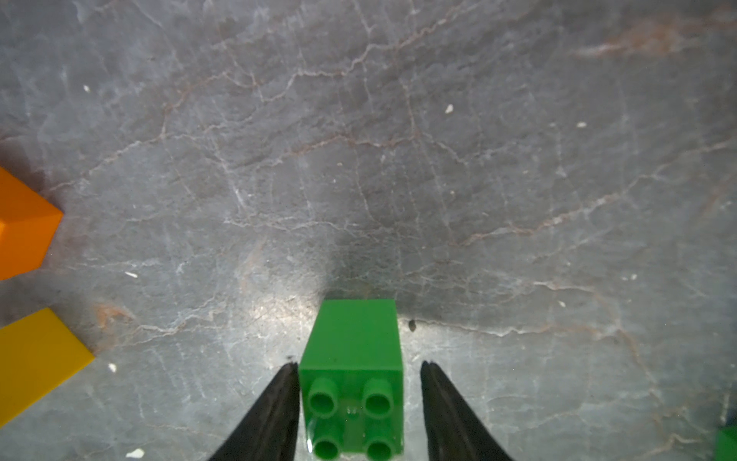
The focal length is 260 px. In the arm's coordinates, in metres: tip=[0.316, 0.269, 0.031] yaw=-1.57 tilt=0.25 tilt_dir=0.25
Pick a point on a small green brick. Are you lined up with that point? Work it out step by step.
Small green brick: pixel (353, 379)
Going straight down, the gripper lands at: (362, 377)
Error right in the picture ≈ -0.001 m
Error up in the picture ≈ 0.013 m
Picture right, in the arm's axes = (cos(yaw), sin(yaw)) = (cos(-1.57), sin(-1.57)) = (0.001, -1.000)
Picture up, in the arm's axes = (-sin(yaw), cos(yaw)) = (1.000, 0.001)
Move = error right × picture right + error up × picture up = -0.001 × (0.001, -1.000) + 0.013 × (1.000, 0.001) = (0.013, 0.001) m
New position = tip + move = (0.316, 0.269) + (0.013, 0.001) = (0.329, 0.270) m
Distance to move = √(0.013² + 0.001²) = 0.013 m
Lined up (within 0.02 m)? 0.013 < 0.02, so yes
